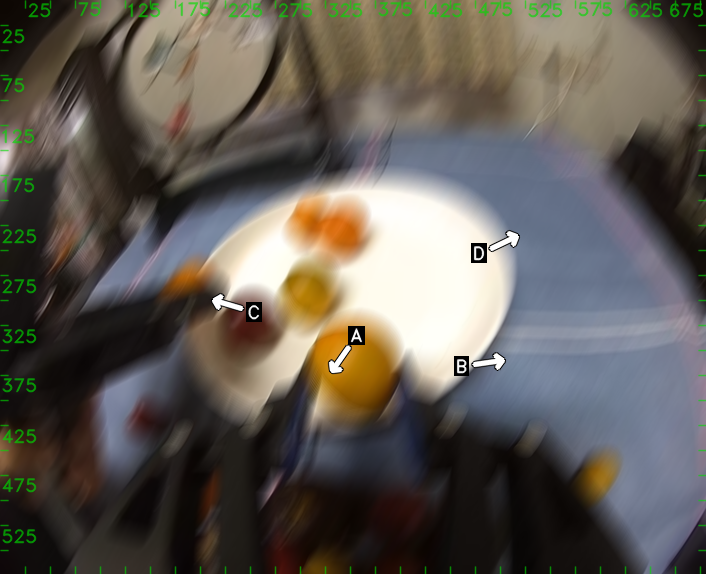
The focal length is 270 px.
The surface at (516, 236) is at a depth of 22.5 cm.
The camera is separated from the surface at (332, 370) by 10.7 cm.
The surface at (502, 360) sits 15.3 cm from the camera.
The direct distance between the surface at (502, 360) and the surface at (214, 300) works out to 18.8 cm.
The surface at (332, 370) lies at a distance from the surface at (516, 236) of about 22.2 cm.
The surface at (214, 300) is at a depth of 15.7 cm.
